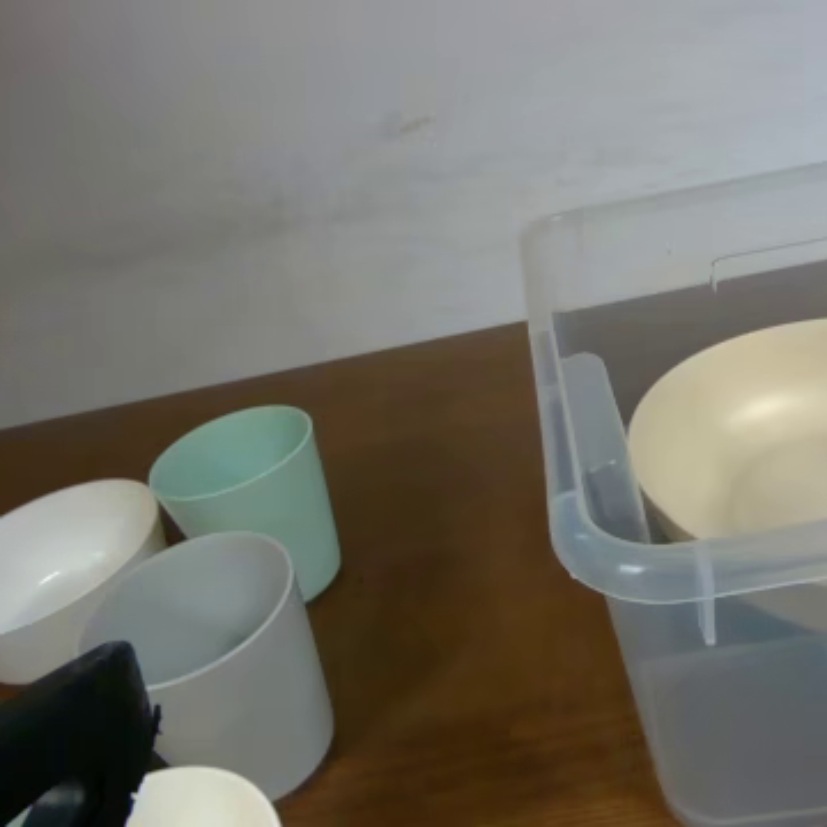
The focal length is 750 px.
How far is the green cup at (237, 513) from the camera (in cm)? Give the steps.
Physical span ≈ 6.5 cm
Edge pixels: (181, 526), (326, 493)
Span in the image = √((326 − 181)² + (526 − 493)²) = 149 px
Distance from the camera = focal length × physical span ÷ span in the image = 750 × 6.5 ÷ 149 = 32.7 cm
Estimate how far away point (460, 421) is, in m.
0.498
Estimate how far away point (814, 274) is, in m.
0.393
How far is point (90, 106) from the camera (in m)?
0.526
